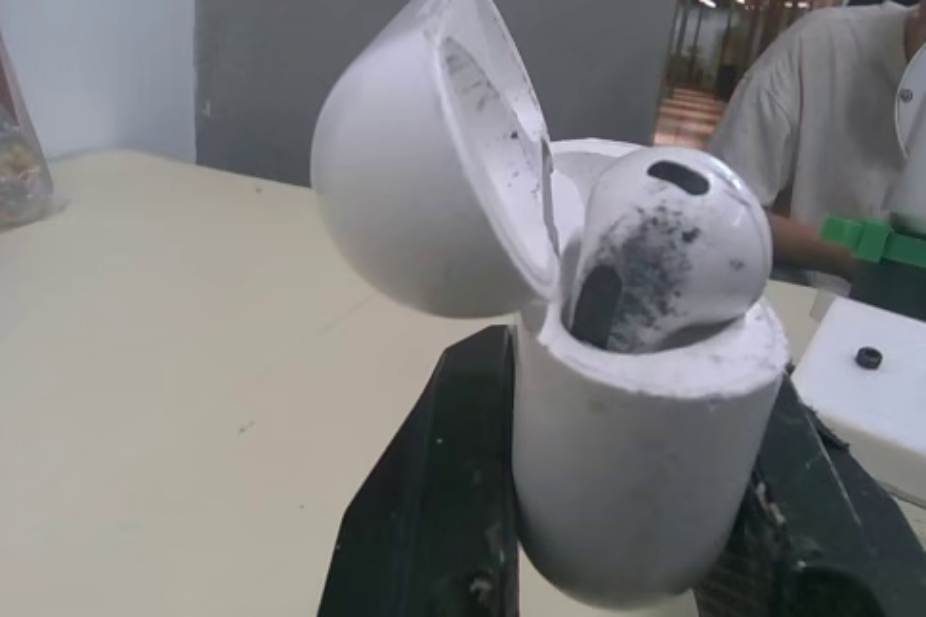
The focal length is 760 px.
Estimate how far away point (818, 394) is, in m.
0.162
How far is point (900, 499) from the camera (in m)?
0.153
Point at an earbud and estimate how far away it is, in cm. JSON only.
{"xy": [676, 243], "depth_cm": 5.8}
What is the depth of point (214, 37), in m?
0.791
